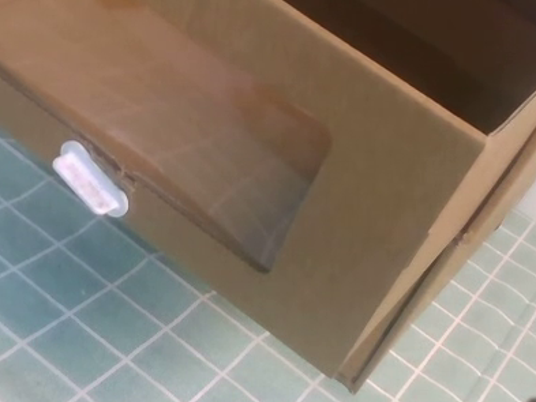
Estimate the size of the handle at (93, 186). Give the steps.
Physical size: about 3.8 cm
Edges: (60, 149), (120, 216)
Apparent size = sqrt((120 - 60)^2 + (216 - 149)^2) = 90 px
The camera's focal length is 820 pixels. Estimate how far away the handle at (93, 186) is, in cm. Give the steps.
Depth = focal length * physical size / apparent size = 820 * 3.8 / 90 = 34.6 cm
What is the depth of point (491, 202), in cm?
43.4
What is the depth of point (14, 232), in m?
0.545
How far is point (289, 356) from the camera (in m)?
0.551
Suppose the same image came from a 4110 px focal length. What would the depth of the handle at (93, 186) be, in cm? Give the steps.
Depth = focal length * physical size / apparent size = 4110 * 3.8 / 90 = 173.5 cm
